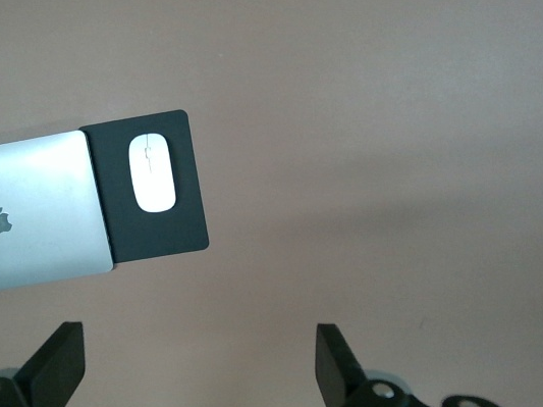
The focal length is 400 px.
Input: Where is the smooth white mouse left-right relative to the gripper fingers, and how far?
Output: 93mm to the left
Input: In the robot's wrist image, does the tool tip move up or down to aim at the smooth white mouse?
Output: Up
